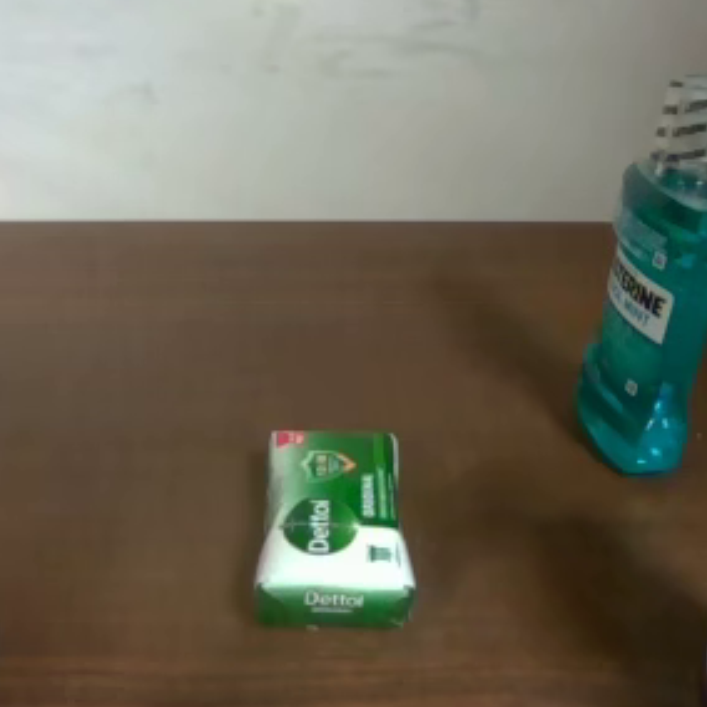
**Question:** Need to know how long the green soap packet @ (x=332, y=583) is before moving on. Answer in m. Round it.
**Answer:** About 0.08 m

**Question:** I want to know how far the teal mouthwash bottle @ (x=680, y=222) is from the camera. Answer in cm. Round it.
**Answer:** About 33 cm

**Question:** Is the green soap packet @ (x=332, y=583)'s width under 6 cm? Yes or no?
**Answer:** Yes

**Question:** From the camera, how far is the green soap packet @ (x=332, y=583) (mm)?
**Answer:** About 284 mm

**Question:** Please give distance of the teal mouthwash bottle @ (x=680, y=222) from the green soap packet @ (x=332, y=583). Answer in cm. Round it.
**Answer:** About 20 cm

